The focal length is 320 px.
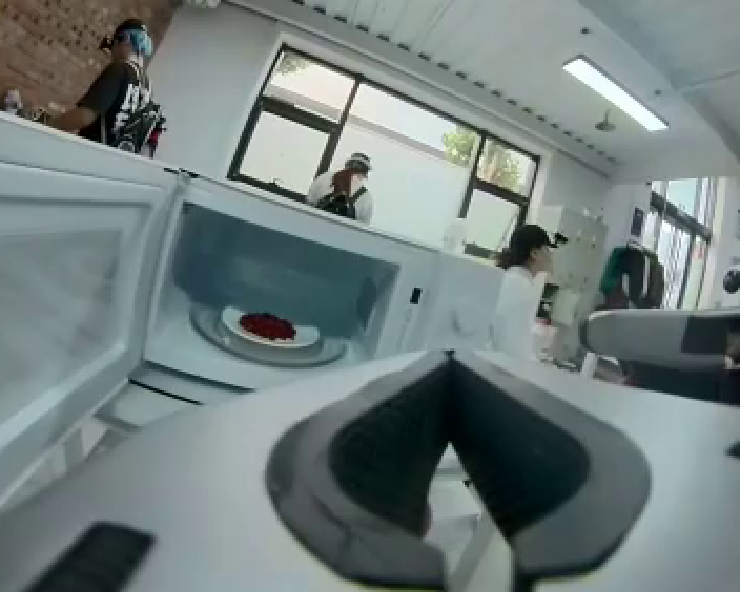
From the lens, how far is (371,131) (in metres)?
2.892

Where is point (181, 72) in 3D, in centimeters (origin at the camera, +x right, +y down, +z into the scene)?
(-179.9, -180.0, 224.4)

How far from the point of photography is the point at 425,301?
39.8 centimetres

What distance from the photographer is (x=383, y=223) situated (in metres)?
3.224

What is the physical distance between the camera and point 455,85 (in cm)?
258.0

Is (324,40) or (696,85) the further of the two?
(324,40)

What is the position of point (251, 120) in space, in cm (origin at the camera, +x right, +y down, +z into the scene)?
(-118.7, -154.6, 265.1)

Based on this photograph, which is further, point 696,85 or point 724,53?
point 696,85

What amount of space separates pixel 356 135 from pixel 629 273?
4.016m

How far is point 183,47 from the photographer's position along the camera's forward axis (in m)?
2.160

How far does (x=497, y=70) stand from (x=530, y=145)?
3.865 feet

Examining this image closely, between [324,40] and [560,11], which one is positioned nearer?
[560,11]

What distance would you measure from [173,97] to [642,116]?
13.218 feet

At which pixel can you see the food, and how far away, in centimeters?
(265, 328), 48.5 centimeters

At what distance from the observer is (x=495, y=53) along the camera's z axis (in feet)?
6.622

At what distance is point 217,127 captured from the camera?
2.497 metres

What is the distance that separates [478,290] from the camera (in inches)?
15.50

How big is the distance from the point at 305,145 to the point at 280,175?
1.228 feet
